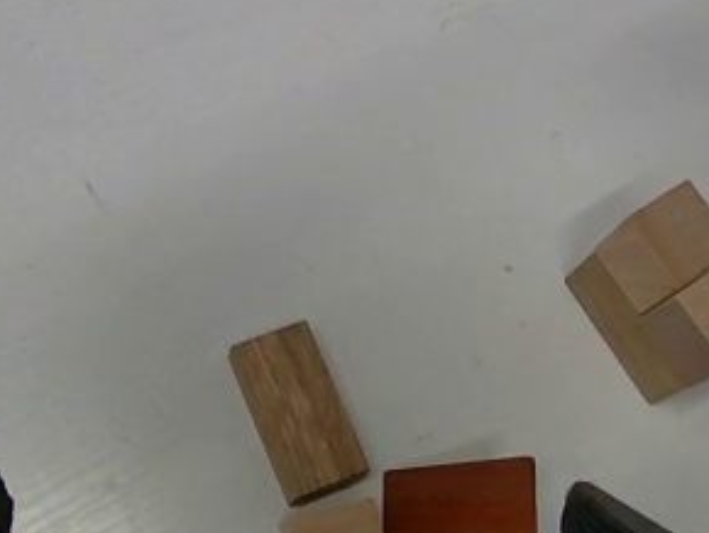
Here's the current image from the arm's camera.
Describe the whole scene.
Several wooden blocks lie on a pale, whitish-grey surface, with a brown oblong block and a reddish-brown block near the bottom and a cluster of light brown blocks at the right. Part of a paler block shows at the bottom edge. Dark parts, probably the gripper's fingers, poke in at the lower left and lower right.
Depth estimate for the spot at column 421, row 143, please. Report lengths in meters.
It's roughly 0.393 m from the lens.
From where this photo was taken, how far away is the spot at column 235, row 345, in meters?
I'd estimate 0.339 m.
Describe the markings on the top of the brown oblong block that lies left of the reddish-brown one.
It has streaky wood grain with lighter and darker brown lines.
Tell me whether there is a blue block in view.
No, there isn't a blue block in view.
